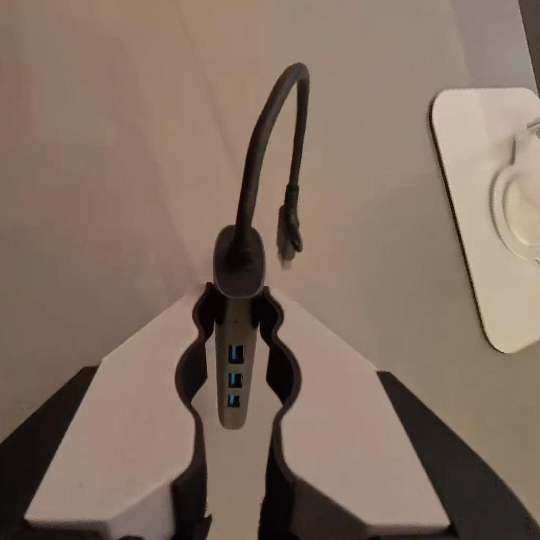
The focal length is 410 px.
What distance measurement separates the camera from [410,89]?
36.4cm

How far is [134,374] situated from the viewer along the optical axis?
87 mm

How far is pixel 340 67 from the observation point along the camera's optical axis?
0.33 meters

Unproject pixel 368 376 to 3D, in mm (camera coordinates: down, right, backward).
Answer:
(25, 21, -92)

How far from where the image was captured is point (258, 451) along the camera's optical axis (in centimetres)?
23.1

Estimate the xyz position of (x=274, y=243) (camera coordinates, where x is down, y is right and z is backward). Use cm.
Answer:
(-1.4, 0.1, -26.8)

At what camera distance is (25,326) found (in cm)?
18.5

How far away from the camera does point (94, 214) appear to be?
0.702 feet

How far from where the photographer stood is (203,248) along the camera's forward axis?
0.24 metres

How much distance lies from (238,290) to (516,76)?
45.0 cm

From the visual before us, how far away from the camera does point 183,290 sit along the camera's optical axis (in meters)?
0.23

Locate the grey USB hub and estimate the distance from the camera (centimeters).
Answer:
[237,362], 13.8 centimeters
